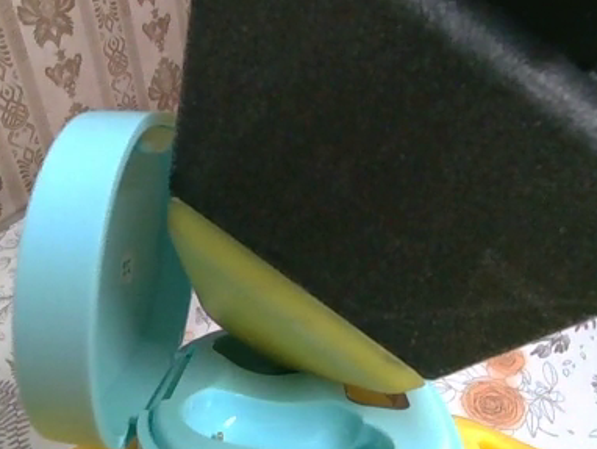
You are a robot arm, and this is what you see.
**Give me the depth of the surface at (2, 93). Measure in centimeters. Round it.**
57 centimetres

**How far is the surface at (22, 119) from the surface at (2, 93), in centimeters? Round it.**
3 centimetres

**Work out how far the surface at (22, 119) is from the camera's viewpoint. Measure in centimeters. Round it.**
59 centimetres

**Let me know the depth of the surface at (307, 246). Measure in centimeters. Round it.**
6 centimetres

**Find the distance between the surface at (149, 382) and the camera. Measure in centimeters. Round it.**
8 centimetres

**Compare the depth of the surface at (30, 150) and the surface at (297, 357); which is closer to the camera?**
The surface at (297, 357)

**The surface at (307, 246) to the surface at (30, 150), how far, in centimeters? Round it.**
62 centimetres

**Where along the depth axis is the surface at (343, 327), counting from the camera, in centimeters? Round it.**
7 centimetres

